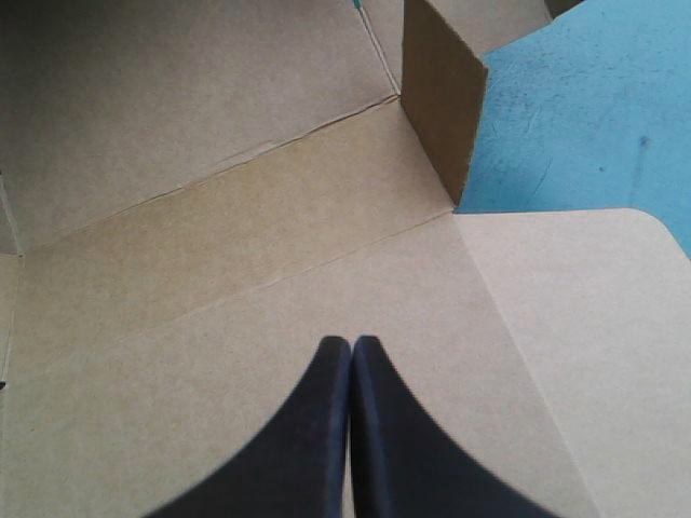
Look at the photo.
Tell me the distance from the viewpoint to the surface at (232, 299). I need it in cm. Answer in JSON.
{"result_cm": 32.3}
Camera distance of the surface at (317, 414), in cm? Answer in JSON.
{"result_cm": 8.5}
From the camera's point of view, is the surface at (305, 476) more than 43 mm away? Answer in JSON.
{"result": true}
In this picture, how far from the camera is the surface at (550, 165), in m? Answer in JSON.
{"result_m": 0.354}
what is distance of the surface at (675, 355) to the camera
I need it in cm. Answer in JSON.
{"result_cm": 27.1}
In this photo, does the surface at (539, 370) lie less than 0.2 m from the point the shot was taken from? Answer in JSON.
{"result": false}
